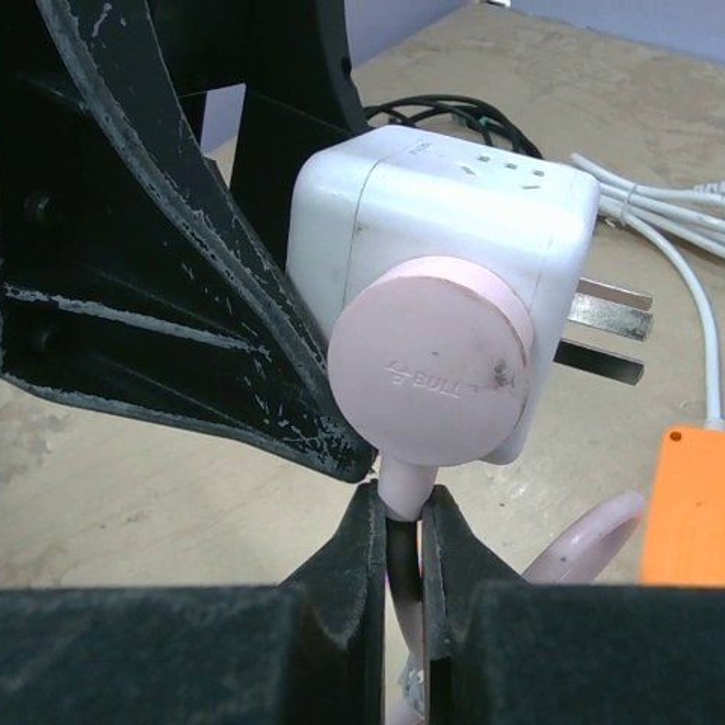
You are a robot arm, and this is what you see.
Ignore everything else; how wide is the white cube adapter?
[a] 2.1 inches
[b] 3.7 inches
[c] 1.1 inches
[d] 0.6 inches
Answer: [a]
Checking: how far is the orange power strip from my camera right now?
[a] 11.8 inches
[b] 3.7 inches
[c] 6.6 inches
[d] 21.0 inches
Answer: [a]
